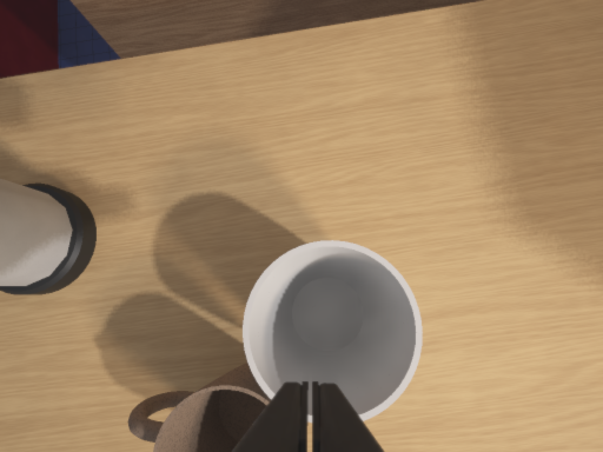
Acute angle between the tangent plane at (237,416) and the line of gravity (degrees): 90
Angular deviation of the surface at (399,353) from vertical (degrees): 2
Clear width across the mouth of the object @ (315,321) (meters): 0.08
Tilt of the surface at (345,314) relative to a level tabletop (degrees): 0
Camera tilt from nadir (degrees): 10
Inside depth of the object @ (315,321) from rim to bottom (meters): 0.10
